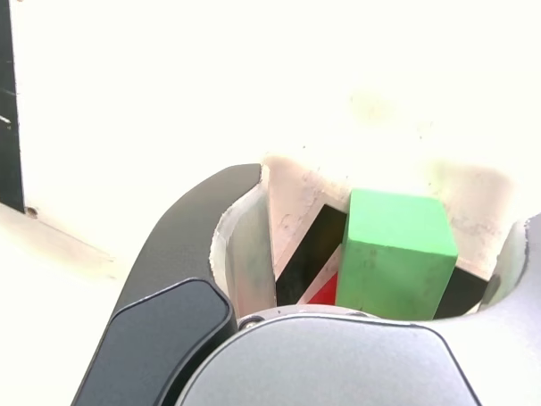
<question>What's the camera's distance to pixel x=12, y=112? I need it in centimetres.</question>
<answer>18.8 centimetres</answer>
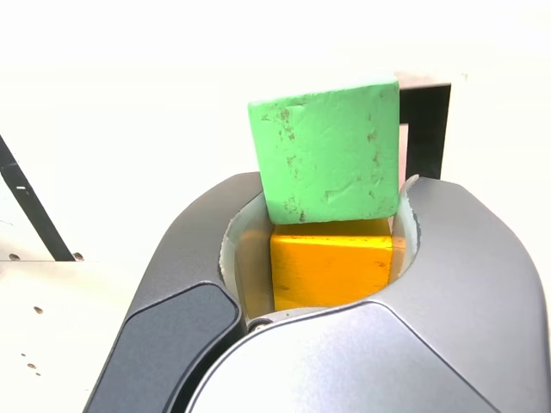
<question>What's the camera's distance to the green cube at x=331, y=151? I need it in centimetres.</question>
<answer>8.9 centimetres</answer>
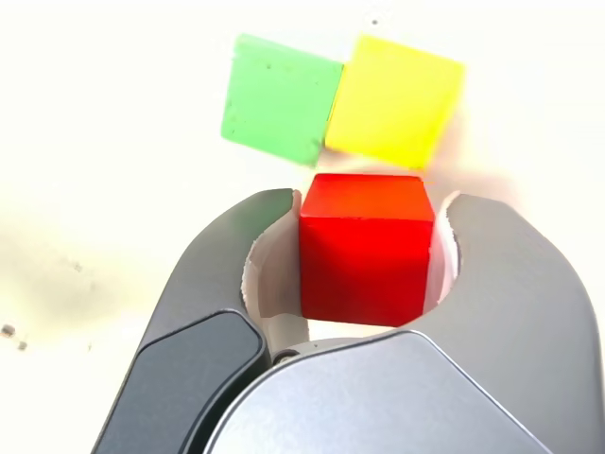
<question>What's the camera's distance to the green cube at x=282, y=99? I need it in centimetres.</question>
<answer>13.9 centimetres</answer>
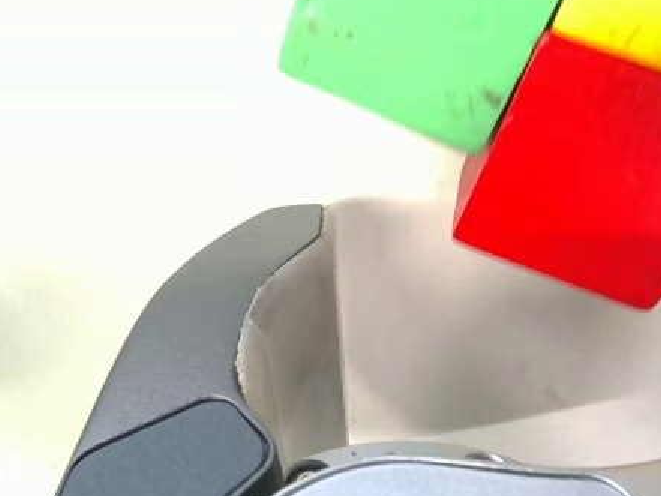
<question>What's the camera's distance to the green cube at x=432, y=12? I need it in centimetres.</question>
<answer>9.8 centimetres</answer>
